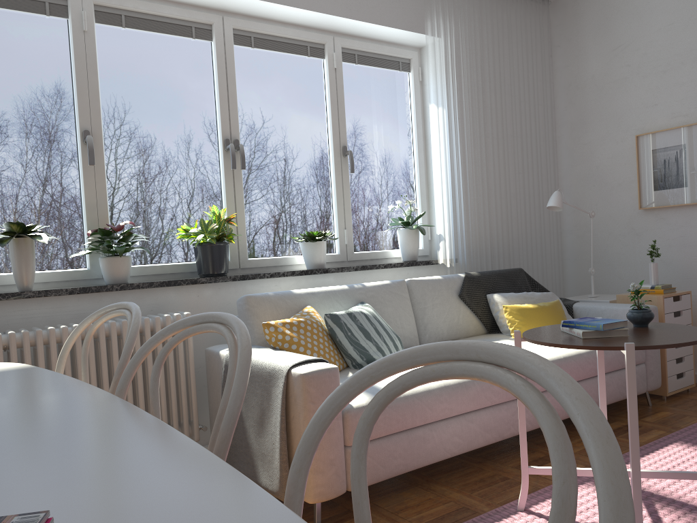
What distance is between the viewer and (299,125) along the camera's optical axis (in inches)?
149

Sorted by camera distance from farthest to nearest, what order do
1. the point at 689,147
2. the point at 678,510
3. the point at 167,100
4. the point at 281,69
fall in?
the point at 689,147
the point at 281,69
the point at 167,100
the point at 678,510

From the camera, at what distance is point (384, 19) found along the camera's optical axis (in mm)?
3854

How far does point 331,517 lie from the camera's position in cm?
233

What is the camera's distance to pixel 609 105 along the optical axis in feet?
14.6

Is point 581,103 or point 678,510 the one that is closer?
point 678,510

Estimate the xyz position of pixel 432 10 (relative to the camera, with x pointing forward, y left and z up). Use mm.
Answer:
(3975, -554, 1722)

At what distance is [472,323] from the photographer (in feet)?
12.1

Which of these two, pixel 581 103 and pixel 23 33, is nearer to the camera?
pixel 23 33

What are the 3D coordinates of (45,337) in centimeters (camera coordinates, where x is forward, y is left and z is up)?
(256, 128, -28)

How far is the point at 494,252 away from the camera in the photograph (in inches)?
170

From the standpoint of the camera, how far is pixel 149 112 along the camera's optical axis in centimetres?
325

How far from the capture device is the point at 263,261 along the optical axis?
3585 mm

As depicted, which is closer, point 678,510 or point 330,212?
point 678,510

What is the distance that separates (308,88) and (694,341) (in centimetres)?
273

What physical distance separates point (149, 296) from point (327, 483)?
1.36 m

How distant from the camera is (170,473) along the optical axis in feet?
2.28

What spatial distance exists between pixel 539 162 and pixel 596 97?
2.06 feet

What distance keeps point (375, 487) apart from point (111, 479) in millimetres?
2077

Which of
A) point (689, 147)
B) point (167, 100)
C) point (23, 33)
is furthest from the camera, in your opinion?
point (689, 147)

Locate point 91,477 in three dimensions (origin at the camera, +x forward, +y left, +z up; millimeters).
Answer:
(698, 297, -238)

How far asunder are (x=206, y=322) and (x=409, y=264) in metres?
2.86

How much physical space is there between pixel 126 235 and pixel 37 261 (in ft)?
1.41
